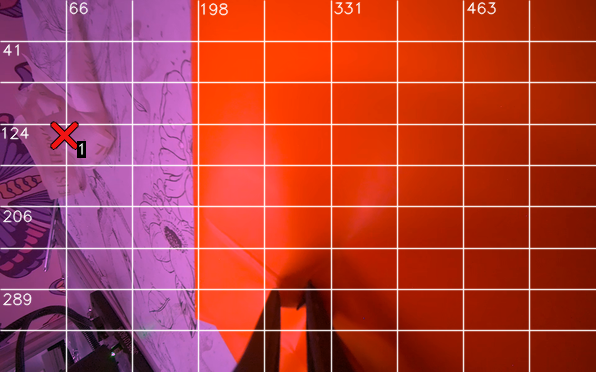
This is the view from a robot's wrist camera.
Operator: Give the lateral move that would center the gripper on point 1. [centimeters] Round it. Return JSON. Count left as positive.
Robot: {"left_cm": 17}
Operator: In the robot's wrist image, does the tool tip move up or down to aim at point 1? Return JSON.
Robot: {"answer": "up"}
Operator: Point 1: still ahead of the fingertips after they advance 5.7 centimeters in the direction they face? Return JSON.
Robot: {"answer": true}
